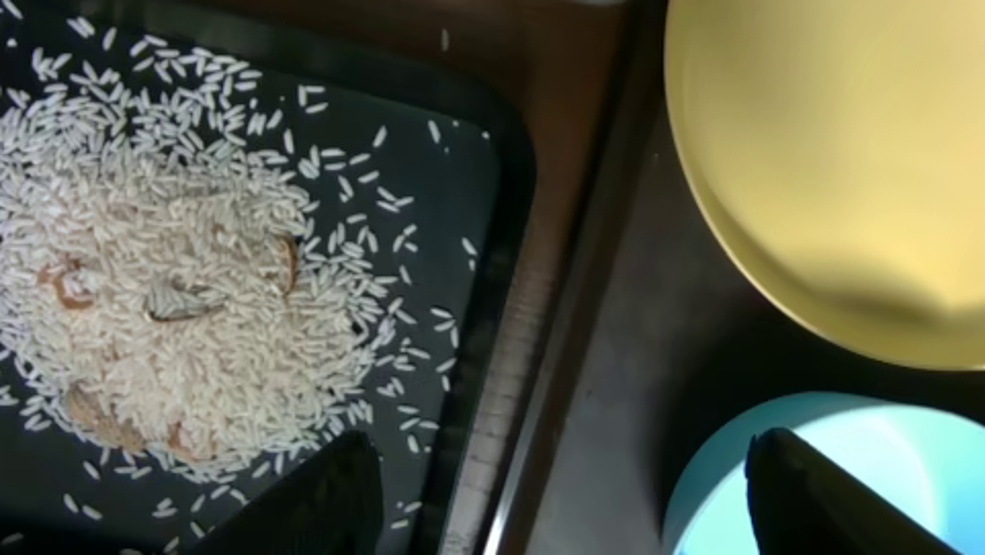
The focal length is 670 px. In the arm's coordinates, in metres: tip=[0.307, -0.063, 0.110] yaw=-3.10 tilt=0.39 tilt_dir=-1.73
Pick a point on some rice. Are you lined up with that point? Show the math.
Rice: at (144, 312)
Going straight down, the gripper lands at: (526, 309)
Offset right in the picture ≈ -0.113 m
Offset up in the picture ≈ 0.002 m
Picture right, in the arm's axes = (cos(yaw), sin(yaw)) = (cos(-3.10), sin(-3.10)) = (-0.999, -0.042)
Picture up, in the arm's axes = (-sin(yaw), cos(yaw)) = (0.042, -0.999)
Move = offset right * picture right + offset up * picture up = -0.113 * (-0.999, -0.042) + 0.002 * (0.042, -0.999) = (0.113, 0.003) m
Target = tip + move = (0.307, -0.063) + (0.113, 0.003) = (0.420, -0.060) m
Length of the move = sqrt(0.113^2 + 0.003^2) = 0.113 m
Lined up (within 0.02 m)? 0.113 >= 0.02, so no
